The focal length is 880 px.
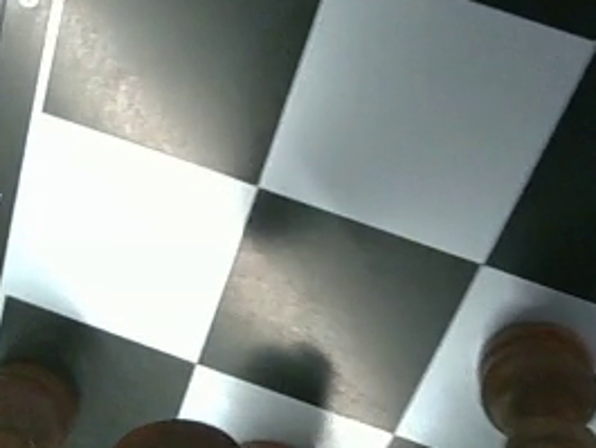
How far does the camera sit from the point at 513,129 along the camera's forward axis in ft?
0.367

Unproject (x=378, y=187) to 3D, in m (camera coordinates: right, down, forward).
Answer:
(0.010, -0.005, 0.117)

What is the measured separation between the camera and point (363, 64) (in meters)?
0.110

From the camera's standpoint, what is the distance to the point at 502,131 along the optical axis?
0.369ft

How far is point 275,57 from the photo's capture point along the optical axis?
0.364 feet

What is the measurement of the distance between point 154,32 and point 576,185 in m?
0.056

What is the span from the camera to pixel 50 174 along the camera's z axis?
4.80 inches

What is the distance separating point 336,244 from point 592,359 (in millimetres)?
38

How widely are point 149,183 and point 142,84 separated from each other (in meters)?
0.014

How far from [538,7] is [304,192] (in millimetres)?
36

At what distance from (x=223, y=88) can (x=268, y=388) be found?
47 mm

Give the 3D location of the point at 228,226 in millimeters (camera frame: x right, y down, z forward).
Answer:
(-10, 0, 122)

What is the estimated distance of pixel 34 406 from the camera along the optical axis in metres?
0.132

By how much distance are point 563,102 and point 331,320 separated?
0.043 metres

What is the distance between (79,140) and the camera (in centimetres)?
11.9

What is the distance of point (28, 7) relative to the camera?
111 mm

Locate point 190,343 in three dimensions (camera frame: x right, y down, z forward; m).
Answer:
(-0.016, 0.018, 0.132)

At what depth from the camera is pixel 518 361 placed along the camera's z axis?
0.120 metres
